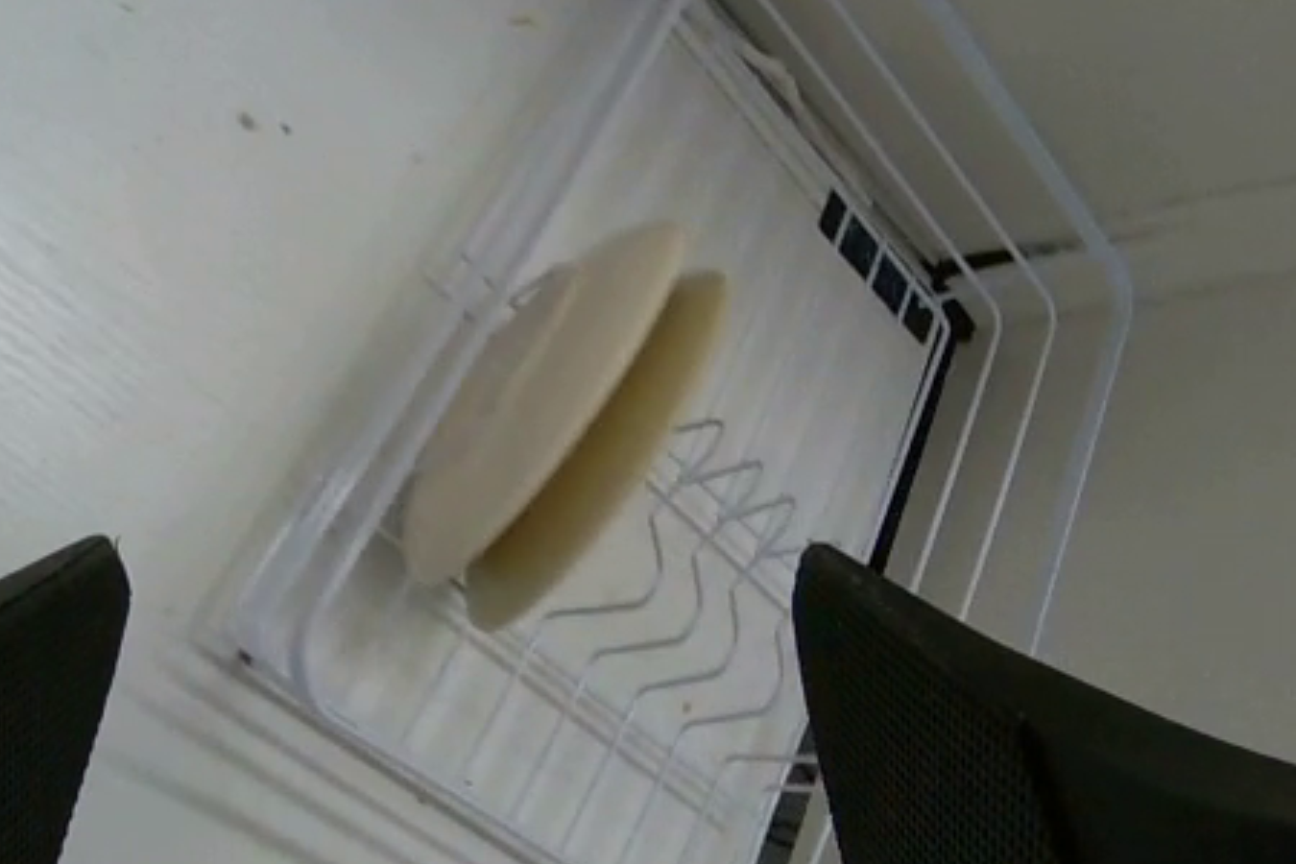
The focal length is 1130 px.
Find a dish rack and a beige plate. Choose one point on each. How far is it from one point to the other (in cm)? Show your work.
Dish rack: at (617, 738), depth ≈ 50.0 cm
Beige plate: at (554, 531), depth ≈ 34.2 cm
Gap in the image plane ≈ 11.0 cm
Depth gap = 50.0 − 34.2 = 15.8 cm
Total distance = √(gap in the image plane² + depth gap²) = √(11.0² + 15.8²) = 19.3 cm
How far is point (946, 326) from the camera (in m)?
0.675
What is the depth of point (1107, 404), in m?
0.621
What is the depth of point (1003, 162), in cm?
60.5
